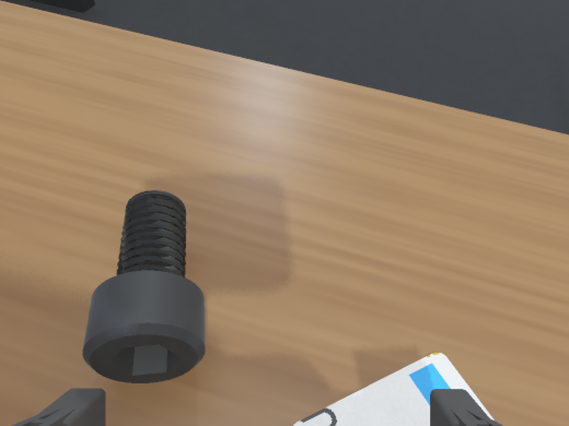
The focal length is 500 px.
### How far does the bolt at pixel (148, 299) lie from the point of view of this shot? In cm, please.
roughly 12.7 cm

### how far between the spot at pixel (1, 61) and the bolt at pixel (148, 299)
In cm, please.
roughly 18.9 cm

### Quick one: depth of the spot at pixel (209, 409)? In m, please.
roughly 0.140 m

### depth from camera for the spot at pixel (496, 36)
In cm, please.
roughly 192.0 cm

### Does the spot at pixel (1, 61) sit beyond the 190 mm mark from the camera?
yes

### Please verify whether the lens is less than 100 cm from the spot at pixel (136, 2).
no

